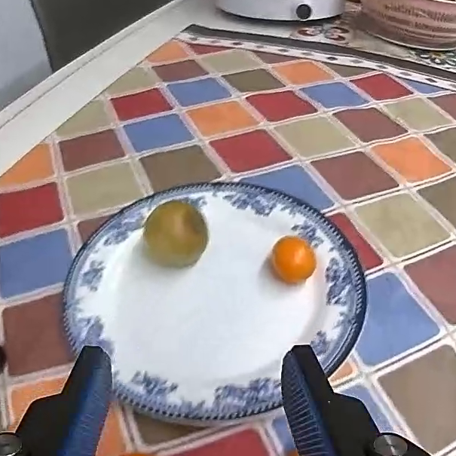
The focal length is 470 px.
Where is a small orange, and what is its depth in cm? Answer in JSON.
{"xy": [292, 255], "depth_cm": 32.7}
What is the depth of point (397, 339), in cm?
29.8
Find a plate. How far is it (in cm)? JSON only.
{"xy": [195, 341], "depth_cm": 30.8}
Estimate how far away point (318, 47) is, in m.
0.672
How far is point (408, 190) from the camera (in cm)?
41.1
